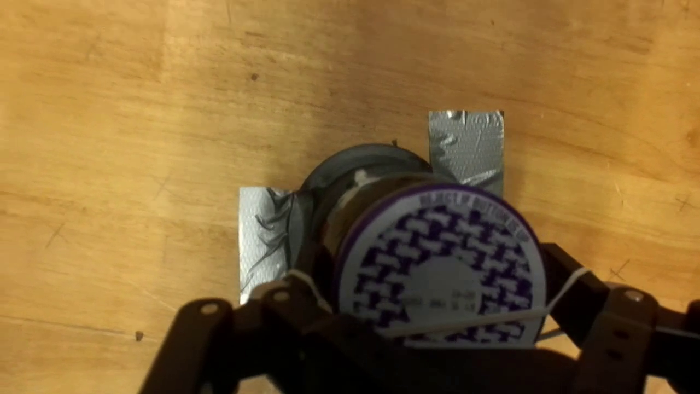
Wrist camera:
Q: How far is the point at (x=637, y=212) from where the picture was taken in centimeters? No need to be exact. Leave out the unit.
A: 27
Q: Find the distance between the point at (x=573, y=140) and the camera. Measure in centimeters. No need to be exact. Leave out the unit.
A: 26
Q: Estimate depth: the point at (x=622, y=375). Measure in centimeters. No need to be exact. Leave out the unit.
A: 8
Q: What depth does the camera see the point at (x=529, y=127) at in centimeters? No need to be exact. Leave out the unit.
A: 25
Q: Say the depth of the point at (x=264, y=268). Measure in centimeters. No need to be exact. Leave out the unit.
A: 24
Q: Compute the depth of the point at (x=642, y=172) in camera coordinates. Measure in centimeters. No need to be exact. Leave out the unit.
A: 26
